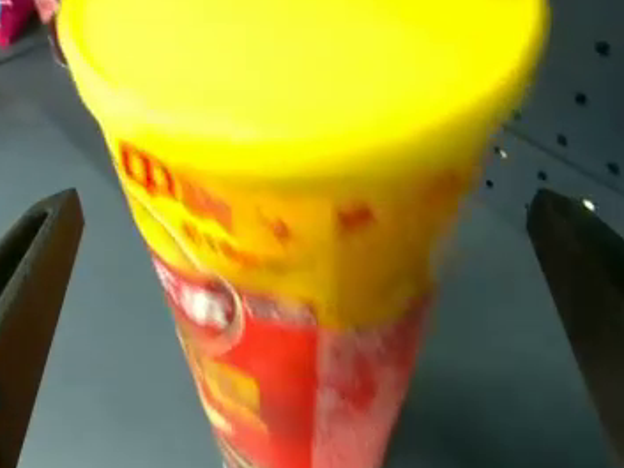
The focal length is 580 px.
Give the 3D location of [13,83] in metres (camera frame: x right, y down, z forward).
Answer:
(-0.219, -0.110, 0.408)

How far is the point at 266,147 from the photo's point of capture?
6.7cm

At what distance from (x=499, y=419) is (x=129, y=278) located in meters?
0.190

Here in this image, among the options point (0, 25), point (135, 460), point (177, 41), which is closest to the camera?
point (177, 41)

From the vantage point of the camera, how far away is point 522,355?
0.917 ft

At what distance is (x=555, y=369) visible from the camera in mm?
276

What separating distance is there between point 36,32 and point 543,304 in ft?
1.363

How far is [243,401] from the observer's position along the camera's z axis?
4.98 inches

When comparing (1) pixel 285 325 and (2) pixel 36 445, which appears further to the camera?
(2) pixel 36 445

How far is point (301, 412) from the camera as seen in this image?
0.124m

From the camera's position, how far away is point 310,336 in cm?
9.9

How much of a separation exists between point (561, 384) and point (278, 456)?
0.563 ft

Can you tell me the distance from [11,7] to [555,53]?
0.388m

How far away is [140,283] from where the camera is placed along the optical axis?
0.299m

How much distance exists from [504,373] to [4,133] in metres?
0.337

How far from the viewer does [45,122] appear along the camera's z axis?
382mm

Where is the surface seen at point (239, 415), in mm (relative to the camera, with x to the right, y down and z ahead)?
(-17, 43, 135)

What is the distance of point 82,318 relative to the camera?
0.283 metres

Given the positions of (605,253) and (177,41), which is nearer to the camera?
(177,41)

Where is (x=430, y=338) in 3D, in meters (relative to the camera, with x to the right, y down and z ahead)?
(0.056, 0.050, 0.285)

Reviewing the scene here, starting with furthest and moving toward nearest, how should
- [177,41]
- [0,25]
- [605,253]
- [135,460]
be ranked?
1. [0,25]
2. [135,460]
3. [605,253]
4. [177,41]
